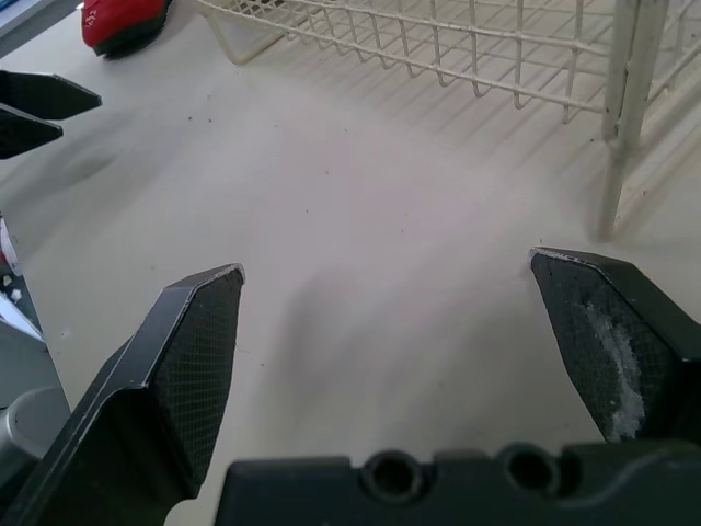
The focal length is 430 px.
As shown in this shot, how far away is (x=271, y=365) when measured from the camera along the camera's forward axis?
125mm

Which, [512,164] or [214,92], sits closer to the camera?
[512,164]

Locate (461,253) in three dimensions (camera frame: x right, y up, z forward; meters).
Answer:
(0.032, 0.003, 0.125)

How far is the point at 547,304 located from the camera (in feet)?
0.341

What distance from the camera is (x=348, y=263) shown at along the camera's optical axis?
0.138 meters

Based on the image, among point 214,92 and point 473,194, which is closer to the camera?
point 473,194

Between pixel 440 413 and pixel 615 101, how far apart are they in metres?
0.081

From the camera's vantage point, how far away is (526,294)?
0.110 metres

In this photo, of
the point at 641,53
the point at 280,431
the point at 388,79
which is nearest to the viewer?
the point at 641,53

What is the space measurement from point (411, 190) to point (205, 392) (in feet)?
0.326

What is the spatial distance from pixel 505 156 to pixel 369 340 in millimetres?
78

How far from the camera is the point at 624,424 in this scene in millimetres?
67

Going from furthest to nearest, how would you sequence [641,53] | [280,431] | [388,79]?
[388,79] > [280,431] > [641,53]

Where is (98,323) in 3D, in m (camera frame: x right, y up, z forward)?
(-0.100, -0.024, 0.164)

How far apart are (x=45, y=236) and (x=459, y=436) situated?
0.229 m

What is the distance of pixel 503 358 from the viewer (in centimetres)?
10.1

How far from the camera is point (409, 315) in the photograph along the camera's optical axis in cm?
12.0

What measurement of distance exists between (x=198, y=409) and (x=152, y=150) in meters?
0.205

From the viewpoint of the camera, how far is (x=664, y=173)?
117 millimetres

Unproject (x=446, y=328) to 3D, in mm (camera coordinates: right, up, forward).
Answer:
(25, -17, 113)

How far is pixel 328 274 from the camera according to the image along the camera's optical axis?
0.138m

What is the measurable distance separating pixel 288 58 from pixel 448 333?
0.202 metres
